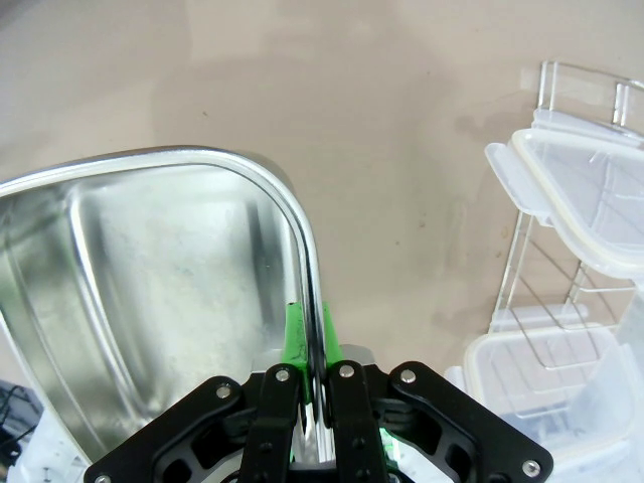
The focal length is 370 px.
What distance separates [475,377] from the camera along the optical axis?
11.26 inches

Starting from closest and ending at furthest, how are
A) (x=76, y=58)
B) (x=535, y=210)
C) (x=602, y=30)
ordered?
(x=535, y=210)
(x=602, y=30)
(x=76, y=58)

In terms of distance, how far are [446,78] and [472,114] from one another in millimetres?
34

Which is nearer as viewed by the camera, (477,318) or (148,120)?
(148,120)

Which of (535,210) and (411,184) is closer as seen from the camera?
(535,210)

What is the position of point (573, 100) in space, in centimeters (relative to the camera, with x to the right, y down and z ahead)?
(20.2, -12.1, 23.3)

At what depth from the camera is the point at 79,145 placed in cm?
27.6

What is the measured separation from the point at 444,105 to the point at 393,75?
43mm

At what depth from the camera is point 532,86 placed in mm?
233

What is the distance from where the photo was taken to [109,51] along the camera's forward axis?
0.776 feet

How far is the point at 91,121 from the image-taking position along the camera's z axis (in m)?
0.27

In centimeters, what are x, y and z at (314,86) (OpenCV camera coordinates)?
(-0.8, -11.7, 24.6)

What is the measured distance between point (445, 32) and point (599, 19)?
0.493 feet

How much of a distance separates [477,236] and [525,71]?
0.14 meters

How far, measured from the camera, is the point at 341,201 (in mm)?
284

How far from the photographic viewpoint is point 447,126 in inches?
9.97

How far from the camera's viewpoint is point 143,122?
265 millimetres

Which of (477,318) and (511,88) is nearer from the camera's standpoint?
(511,88)

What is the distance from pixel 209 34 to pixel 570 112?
0.29 metres

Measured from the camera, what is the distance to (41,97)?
25.4cm

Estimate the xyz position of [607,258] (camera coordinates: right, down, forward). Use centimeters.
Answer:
(12.5, 0.4, 12.9)

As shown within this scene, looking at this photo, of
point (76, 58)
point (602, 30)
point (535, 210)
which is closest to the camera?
point (535, 210)

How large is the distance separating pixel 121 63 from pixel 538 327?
46.8 cm
